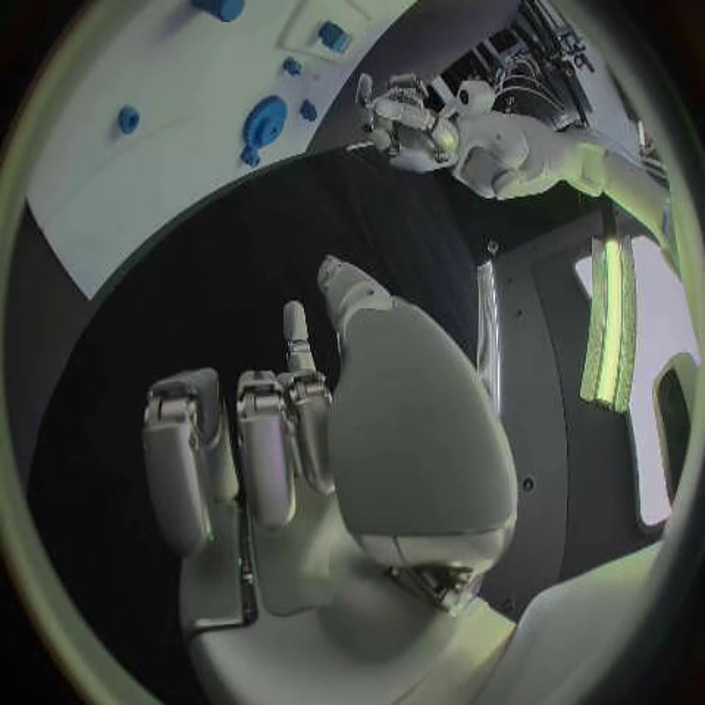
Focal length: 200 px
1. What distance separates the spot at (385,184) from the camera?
Estimated at 44.5in.
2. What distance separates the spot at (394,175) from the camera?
Estimated at 48.7in.
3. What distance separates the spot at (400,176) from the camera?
Estimated at 51.3in.
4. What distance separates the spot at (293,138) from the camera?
Estimated at 9.7in.
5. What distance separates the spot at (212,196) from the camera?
Estimated at 7.9in.
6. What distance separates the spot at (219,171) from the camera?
Estimated at 6.9in.
